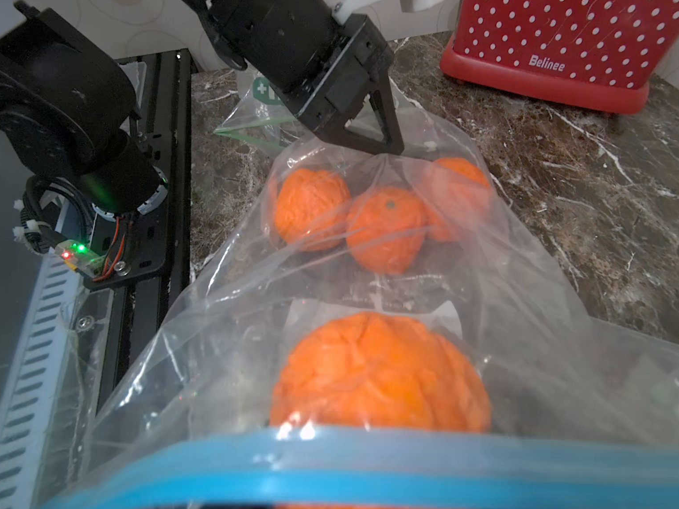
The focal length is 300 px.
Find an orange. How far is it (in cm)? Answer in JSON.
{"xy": [314, 194], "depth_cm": 25.1}
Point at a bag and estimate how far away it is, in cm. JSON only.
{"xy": [261, 122], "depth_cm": 29.0}
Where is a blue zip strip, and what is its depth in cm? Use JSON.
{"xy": [269, 473], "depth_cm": 8.4}
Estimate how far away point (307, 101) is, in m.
0.174
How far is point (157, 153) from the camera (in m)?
0.357
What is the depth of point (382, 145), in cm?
24.9
